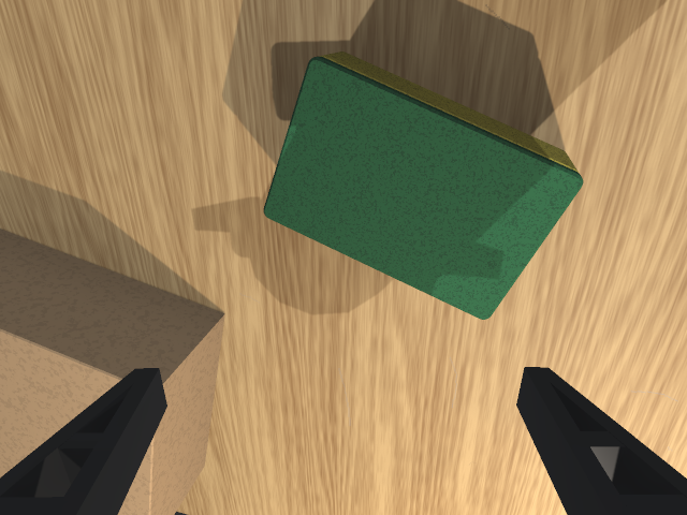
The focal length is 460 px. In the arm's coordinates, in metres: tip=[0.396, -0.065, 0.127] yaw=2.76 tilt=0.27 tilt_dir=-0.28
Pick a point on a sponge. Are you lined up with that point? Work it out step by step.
Sponge: pixel (417, 184)
Going straight down, the gripper lands at: (415, 197)
Gap right in the picture: about 0.001 m
Gap up in the picture: about 0.006 m
Picture right, in the arm's axes = (cos(yaw), sin(yaw)) = (cos(2.76), sin(2.76)) = (-0.928, 0.372)
Picture up, in the arm's axes = (-sin(yaw), cos(yaw)) = (-0.372, -0.928)
Move = gap right * picture right + gap up * picture up = 0.001 * (-0.928, 0.372) + 0.006 * (-0.372, -0.928) = (-0.003, -0.005) m
New position = tip + move = (0.396, -0.065) + (-0.003, -0.005) = (0.393, -0.070) m
Distance to move = sqrt((-0.003)^2 + (-0.005)^2) = 0.006 m
Lined up (within 0.02 m)? 0.006 < 0.02, so yes
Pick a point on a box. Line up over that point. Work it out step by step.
Box: pixel (90, 348)
Going straight down, the gripper lands at: (415, 197)
Gap right in the picture: about -0.165 m
Gap up in the picture: about -0.092 m
Picture right, in the arm's axes = (cos(yaw), sin(yaw)) = (cos(2.76), sin(2.76)) = (-0.928, 0.372)
Picture up, in the arm's axes = (-sin(yaw), cos(yaw)) = (-0.372, -0.928)
Move = gap right * picture right + gap up * picture up = -0.165 * (-0.928, 0.372) + (-0.092) * (-0.372, -0.928) = (0.187, 0.024) m
New position = tip + move = (0.396, -0.065) + (0.187, 0.024) = (0.583, -0.041) m
Distance to move = sqrt(0.187^2 + 0.024^2) = 0.189 m
Already lined up (within 0.02 m)? 0.189 >= 0.02, so no
